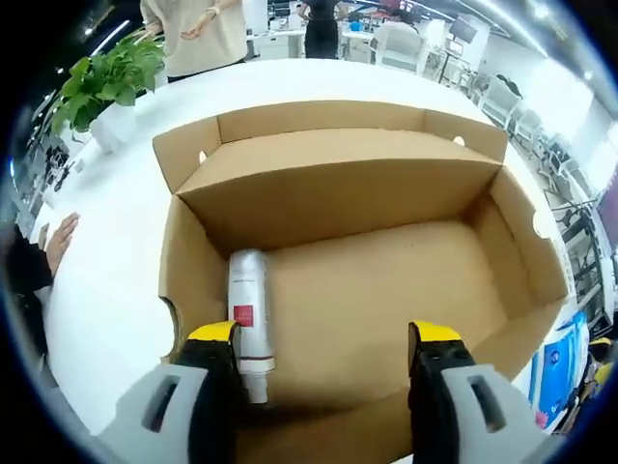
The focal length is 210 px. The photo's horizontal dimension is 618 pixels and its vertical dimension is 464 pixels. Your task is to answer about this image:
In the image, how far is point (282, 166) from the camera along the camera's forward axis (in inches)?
4.48

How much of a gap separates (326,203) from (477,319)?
184 millimetres

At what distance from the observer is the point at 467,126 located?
17.7cm

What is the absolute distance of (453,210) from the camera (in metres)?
0.19

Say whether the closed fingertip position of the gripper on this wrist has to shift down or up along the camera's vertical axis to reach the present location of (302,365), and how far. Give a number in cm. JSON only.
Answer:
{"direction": "down", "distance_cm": 4.7}

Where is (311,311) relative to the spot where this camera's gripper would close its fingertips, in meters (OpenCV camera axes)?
(-0.005, 0.010, 0.028)

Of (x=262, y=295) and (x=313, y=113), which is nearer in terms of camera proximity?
(x=262, y=295)

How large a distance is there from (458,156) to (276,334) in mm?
208

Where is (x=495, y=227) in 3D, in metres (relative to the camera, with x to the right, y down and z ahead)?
(0.191, -0.008, 0.162)

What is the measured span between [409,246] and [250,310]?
152 millimetres

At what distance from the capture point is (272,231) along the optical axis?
156 millimetres

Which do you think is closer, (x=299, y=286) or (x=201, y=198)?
(x=201, y=198)

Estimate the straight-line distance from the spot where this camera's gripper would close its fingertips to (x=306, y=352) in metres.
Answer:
0.04

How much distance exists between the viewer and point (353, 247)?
18.1cm

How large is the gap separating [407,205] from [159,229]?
10.56 inches

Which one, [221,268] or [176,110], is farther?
[176,110]

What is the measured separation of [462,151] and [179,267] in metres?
0.25

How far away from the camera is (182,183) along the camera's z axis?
0.11 metres

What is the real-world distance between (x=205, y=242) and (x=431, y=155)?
0.592ft

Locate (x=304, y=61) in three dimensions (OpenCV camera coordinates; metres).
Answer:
(-0.061, -0.638, 0.544)

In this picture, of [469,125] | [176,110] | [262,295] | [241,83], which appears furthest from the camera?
[241,83]

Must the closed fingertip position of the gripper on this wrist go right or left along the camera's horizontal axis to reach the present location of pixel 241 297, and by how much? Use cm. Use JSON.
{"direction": "left", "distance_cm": 5.8}

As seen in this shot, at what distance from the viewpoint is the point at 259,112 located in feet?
0.66

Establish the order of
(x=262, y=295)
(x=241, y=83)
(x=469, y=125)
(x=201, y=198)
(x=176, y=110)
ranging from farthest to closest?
(x=241, y=83)
(x=176, y=110)
(x=469, y=125)
(x=262, y=295)
(x=201, y=198)

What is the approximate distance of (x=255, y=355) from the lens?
12.0 centimetres

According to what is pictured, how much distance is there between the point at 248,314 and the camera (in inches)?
5.30

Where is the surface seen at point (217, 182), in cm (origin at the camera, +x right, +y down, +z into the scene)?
(-6.1, -3.1, 10.7)
